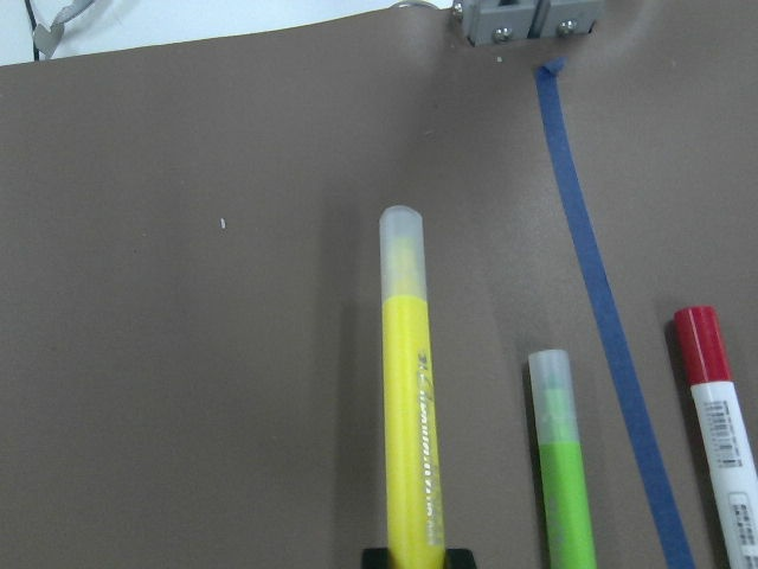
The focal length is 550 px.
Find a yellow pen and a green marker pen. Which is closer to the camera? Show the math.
Yellow pen: pixel (415, 492), depth ≈ 15.6 cm
Green marker pen: pixel (564, 488), depth ≈ 20.2 cm
Comparison: 15.6 < 20.2
Closer: yellow pen
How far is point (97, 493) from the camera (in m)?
0.216
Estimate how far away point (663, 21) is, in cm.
28.5
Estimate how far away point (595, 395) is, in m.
0.224
